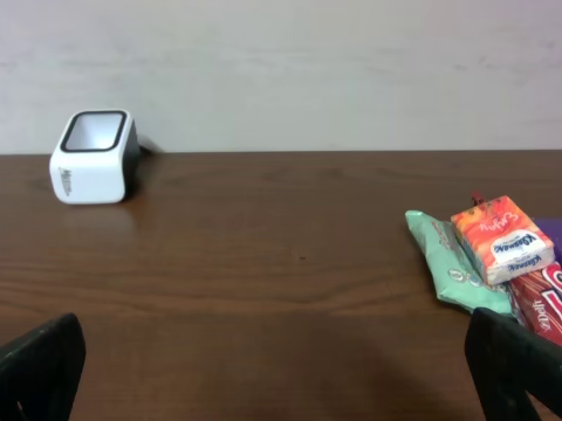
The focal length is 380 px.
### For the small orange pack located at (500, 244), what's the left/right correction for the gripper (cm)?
18.9 cm right

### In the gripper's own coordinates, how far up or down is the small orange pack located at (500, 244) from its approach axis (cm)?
8.5 cm down

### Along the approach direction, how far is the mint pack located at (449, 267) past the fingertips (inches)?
8.1 in

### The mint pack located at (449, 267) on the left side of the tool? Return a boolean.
false

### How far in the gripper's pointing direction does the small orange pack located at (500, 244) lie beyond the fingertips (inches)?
7.9 in

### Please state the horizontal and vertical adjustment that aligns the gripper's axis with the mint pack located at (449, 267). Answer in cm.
15.3 cm right, 11.0 cm down

